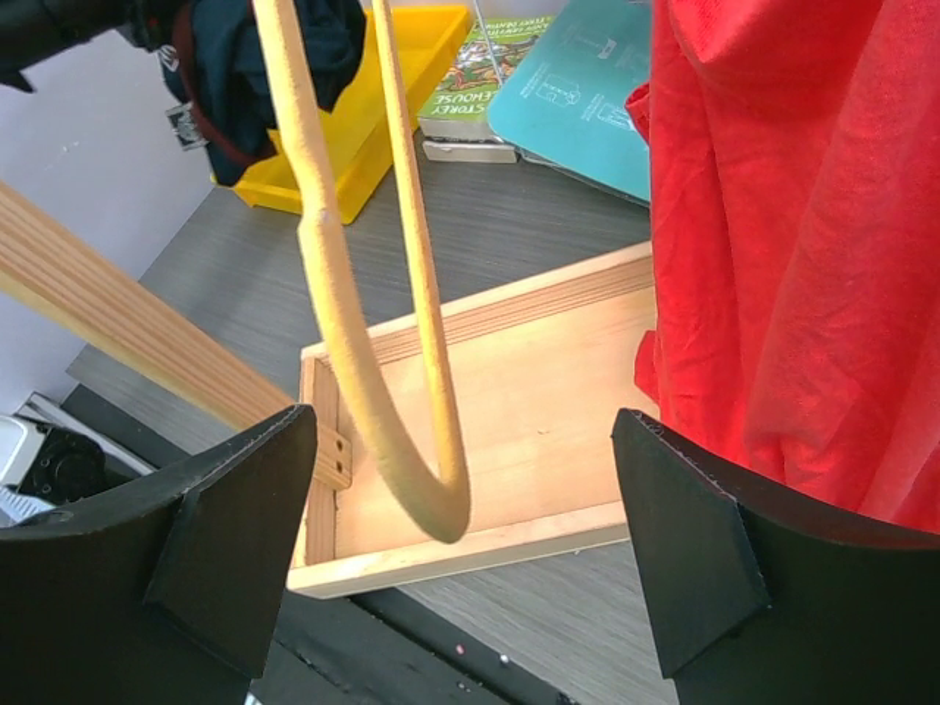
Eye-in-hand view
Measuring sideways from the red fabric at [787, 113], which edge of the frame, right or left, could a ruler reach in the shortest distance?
Right.

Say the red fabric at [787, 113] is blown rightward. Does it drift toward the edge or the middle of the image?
The edge.

